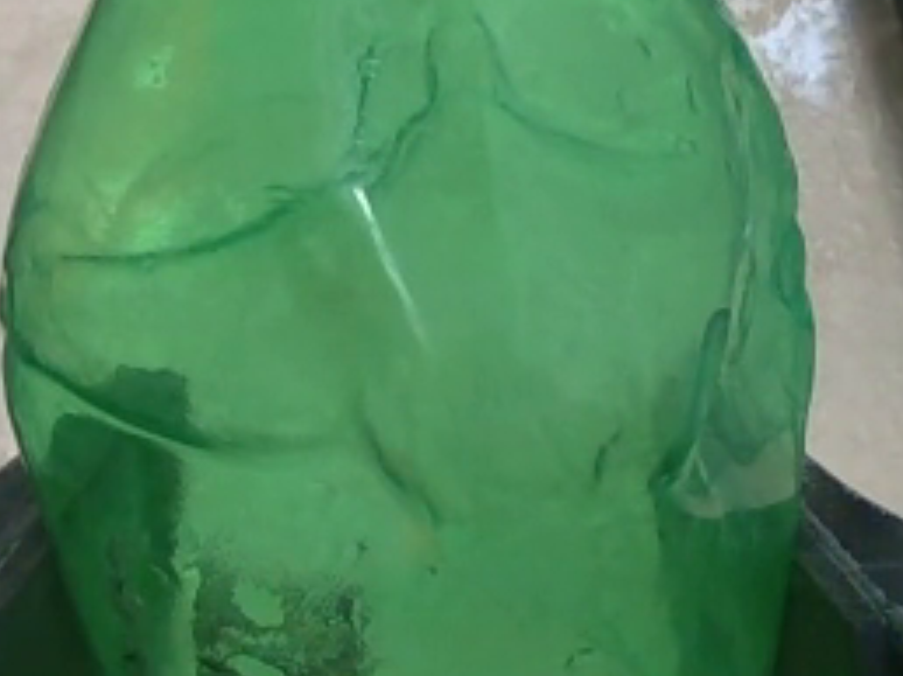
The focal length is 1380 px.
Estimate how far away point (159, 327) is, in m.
0.083
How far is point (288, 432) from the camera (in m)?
0.081
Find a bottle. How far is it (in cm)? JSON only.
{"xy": [407, 309], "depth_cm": 7.8}
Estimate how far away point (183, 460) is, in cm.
8.4
